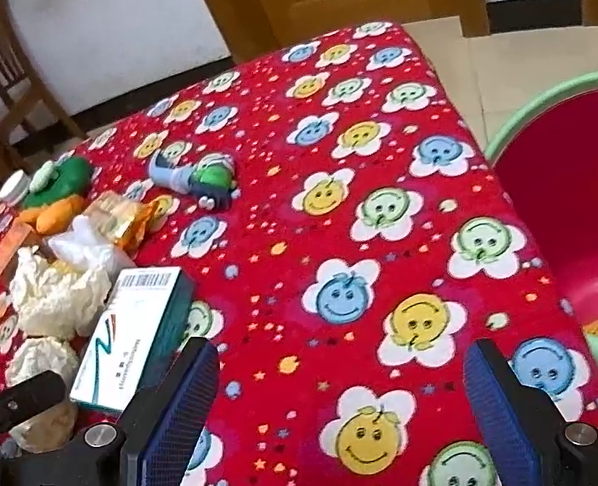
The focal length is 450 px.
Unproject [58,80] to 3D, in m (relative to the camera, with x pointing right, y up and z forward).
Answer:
(-1.219, 0.784, 1.897)

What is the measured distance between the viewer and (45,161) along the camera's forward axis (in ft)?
7.019

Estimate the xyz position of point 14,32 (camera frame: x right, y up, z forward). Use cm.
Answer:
(-141.6, 99.1, 168.1)

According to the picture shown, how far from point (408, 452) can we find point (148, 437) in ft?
0.367

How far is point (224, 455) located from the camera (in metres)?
0.184

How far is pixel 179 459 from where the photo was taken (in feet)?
0.288

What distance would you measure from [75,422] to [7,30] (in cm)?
216.0

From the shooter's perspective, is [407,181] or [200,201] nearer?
[407,181]

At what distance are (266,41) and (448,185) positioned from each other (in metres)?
1.720

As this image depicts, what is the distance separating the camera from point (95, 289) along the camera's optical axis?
0.792ft

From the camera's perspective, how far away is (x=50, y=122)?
2.078 meters

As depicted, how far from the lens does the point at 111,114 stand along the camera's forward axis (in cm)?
202.9

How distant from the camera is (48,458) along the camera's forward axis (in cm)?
7.5

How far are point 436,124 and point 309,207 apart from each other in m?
0.097

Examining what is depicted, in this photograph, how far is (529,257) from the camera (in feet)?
0.615

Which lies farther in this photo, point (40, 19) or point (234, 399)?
point (40, 19)

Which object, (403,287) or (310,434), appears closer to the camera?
(310,434)

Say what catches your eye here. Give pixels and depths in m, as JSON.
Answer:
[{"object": "tablecloth", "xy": [356, 240], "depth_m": 0.233}]
